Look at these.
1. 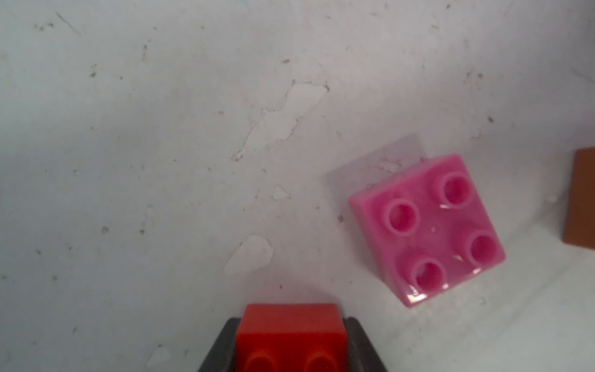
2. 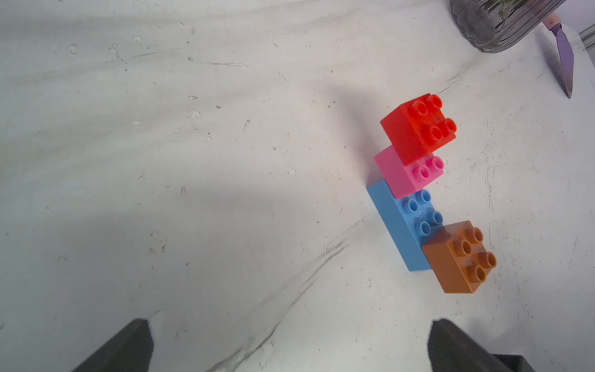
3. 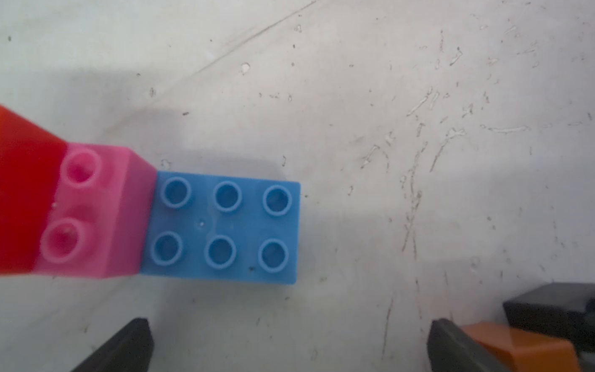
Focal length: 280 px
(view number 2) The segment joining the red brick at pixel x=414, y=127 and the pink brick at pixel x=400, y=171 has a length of 2.8 cm.
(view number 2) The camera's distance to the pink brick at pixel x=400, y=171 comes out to 18.1 cm.
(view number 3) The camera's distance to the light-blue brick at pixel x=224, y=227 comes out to 9.1 cm.
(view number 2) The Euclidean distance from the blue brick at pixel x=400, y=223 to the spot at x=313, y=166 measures 7.0 cm.
